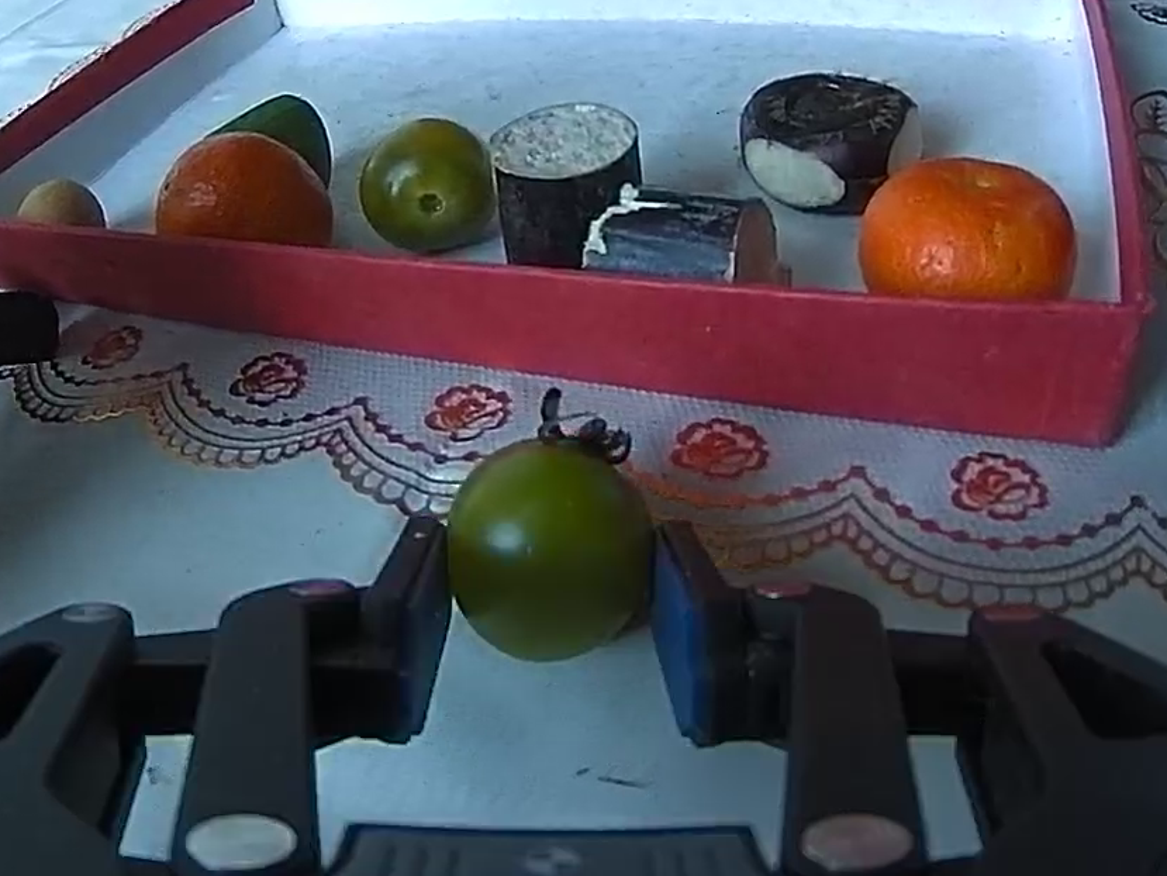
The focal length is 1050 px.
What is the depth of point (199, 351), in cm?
24.8
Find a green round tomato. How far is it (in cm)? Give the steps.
Position in the image: (549, 554)
Edge pixels: (475, 629), (624, 474)
Size in the image = √((624 − 475)² + (629 − 474)²) = 215 px
True size ≈ 2.9 cm
Distance = focal length × true size ÷ size in the image = 1050 × 2.9 ÷ 215 = 14.2 cm
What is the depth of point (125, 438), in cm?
22.6
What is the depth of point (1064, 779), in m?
0.06
